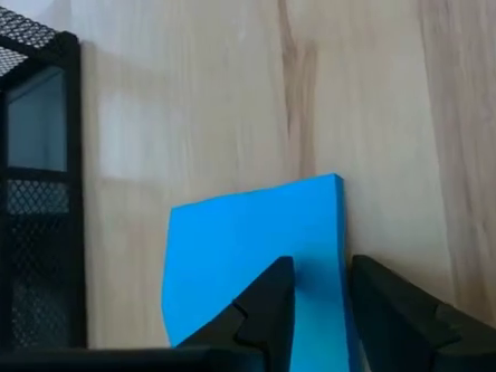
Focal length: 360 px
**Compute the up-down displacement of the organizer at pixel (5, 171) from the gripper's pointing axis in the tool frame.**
1.4 cm up

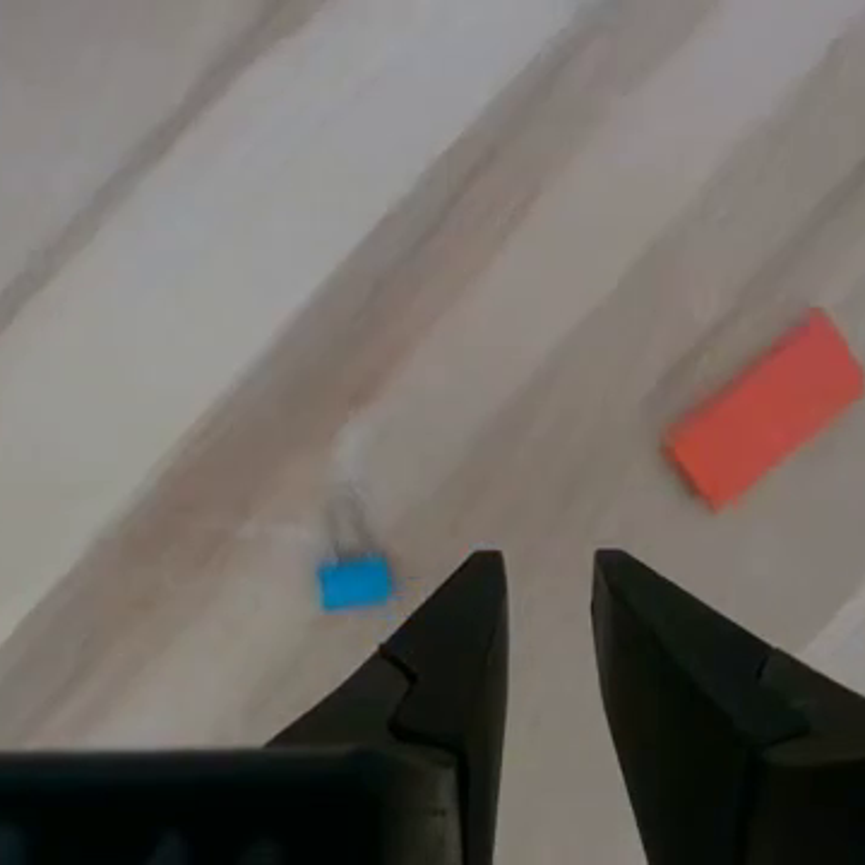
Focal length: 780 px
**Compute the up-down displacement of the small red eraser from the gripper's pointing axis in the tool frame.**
0.4 cm up

